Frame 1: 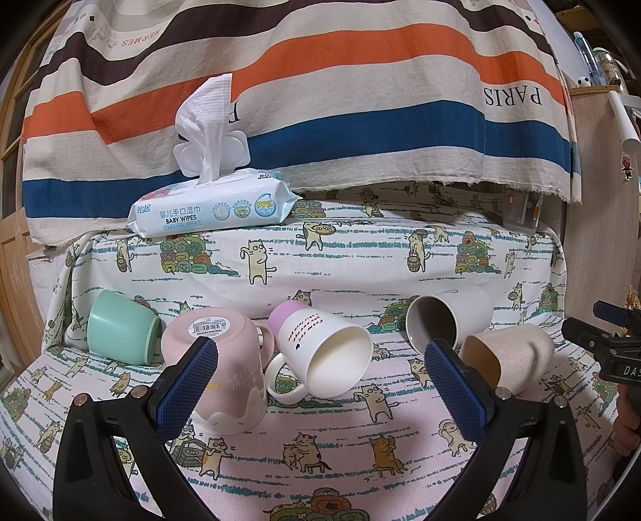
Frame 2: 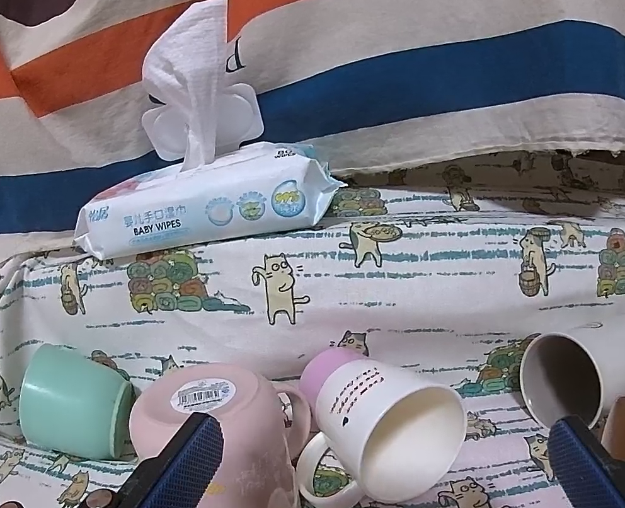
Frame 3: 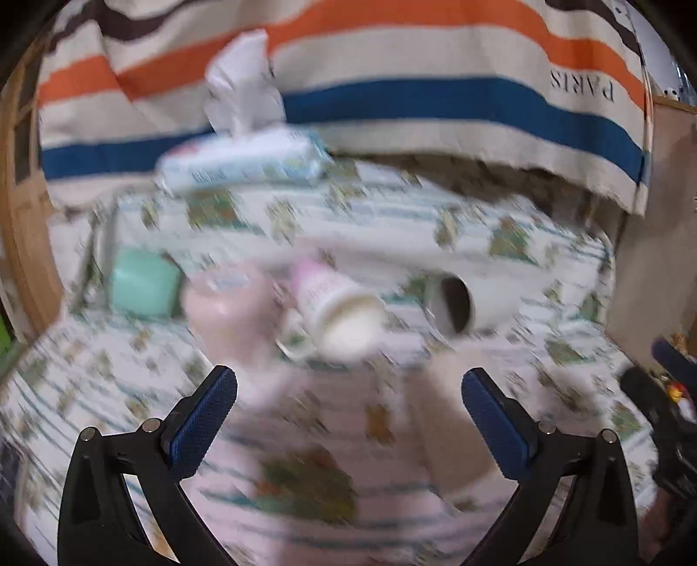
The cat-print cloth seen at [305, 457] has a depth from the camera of 174 mm.
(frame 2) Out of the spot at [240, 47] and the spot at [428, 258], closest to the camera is the spot at [428, 258].
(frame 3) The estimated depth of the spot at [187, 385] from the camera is 213 mm.
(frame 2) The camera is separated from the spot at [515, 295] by 266 mm.
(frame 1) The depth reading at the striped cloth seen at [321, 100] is 283 mm.
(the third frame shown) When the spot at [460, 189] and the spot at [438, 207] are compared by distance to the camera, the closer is the spot at [438, 207].
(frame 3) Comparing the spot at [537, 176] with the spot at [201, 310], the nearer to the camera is the spot at [201, 310].
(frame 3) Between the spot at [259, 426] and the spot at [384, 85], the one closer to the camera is the spot at [259, 426].
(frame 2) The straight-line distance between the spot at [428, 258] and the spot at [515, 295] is 75 mm.
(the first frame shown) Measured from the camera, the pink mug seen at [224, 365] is 153 mm away.
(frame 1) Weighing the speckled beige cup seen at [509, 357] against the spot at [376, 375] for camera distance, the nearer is the speckled beige cup seen at [509, 357].
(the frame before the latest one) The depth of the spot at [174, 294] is 297 mm.
